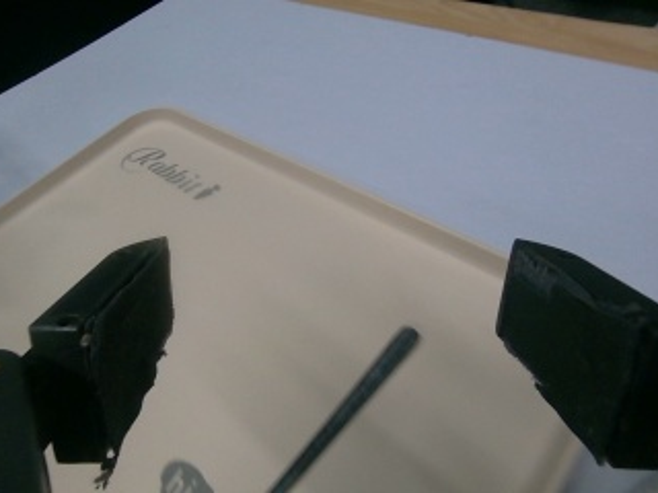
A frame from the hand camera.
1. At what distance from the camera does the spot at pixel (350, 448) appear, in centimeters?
Approx. 19.5 cm
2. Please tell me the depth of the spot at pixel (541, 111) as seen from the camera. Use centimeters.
Approx. 32.4 cm
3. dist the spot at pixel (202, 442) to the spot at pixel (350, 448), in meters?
Approx. 0.069 m
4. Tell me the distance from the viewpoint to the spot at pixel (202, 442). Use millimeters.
Approx. 203 mm
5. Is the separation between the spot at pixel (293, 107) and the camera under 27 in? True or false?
True
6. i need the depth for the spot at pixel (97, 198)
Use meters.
Approx. 0.325 m
